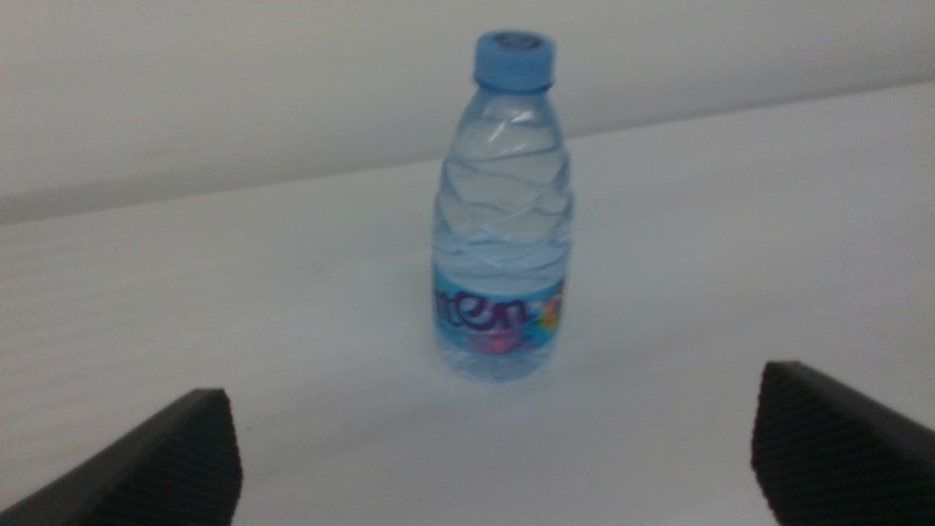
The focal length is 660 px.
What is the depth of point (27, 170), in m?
0.47
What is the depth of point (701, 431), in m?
0.33
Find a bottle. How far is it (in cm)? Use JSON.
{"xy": [503, 219], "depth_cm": 27.4}
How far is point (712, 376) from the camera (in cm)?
35.5
